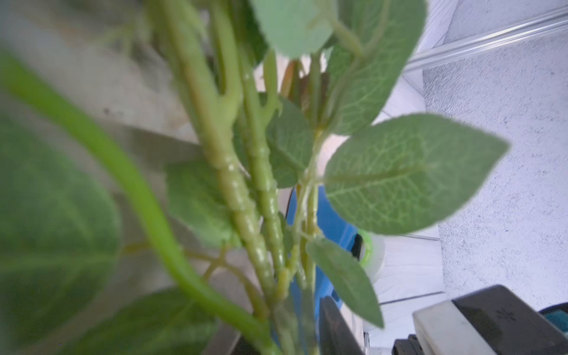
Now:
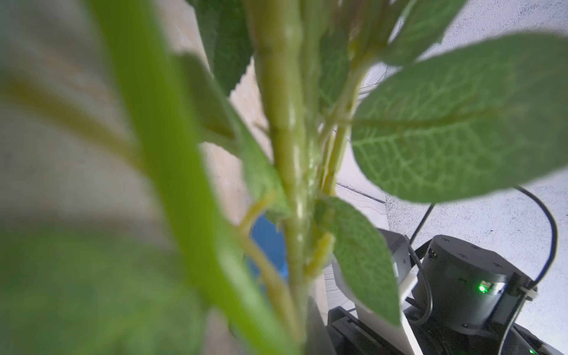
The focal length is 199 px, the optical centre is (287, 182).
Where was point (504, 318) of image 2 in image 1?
out of view
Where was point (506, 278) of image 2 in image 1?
out of view
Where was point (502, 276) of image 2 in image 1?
out of view
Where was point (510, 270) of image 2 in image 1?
out of view
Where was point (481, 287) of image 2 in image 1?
out of view
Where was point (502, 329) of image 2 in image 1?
out of view
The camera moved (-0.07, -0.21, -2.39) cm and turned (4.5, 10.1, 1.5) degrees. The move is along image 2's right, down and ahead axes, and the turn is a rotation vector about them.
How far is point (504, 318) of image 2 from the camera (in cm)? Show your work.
Match in image 1: out of view, so can't triangulate
Depth by eye ≈ 15.2 cm
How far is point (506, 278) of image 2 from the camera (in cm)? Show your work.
Match in image 1: out of view, so can't triangulate
Depth by eye ≈ 14.1 cm
